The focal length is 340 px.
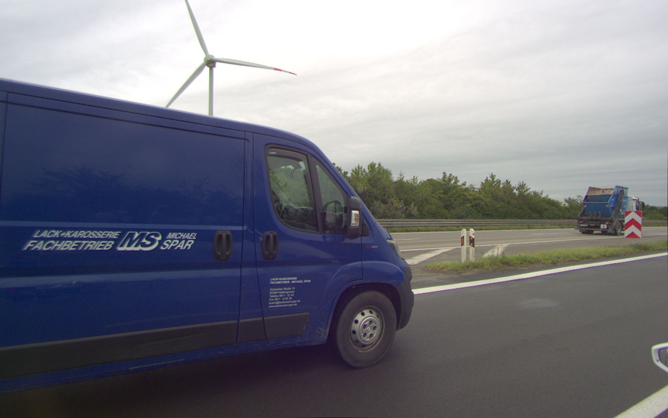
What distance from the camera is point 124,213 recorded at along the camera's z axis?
7.08 feet

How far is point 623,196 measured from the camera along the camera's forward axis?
28015 millimetres

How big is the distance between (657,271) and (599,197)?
69.2 ft

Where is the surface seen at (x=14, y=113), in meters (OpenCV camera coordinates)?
(-1.93, -0.57, 2.05)

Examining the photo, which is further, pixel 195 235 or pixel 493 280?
pixel 493 280

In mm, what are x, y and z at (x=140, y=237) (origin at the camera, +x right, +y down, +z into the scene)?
(-1332, 172, 2328)

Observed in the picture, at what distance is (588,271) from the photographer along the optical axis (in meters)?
8.82

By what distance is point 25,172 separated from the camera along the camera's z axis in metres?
2.03

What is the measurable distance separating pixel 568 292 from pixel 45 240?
25.6 ft

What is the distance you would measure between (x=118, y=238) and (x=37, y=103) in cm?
94

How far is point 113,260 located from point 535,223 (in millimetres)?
40730

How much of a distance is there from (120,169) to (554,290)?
7377 mm

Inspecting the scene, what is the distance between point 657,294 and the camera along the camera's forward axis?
6.57m

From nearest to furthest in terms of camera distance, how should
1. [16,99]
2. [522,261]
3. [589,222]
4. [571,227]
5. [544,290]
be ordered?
[16,99], [544,290], [522,261], [589,222], [571,227]

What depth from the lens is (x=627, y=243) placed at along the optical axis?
1544cm

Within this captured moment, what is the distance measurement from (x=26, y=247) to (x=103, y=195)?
49cm

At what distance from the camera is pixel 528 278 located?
7.83 m

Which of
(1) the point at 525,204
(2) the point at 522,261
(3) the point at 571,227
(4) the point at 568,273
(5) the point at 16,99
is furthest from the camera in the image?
(1) the point at 525,204

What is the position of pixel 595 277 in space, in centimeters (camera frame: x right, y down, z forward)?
(609, 150, 808)

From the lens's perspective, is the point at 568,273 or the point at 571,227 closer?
the point at 568,273

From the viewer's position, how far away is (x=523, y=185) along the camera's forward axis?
1842 inches

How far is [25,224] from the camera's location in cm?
232
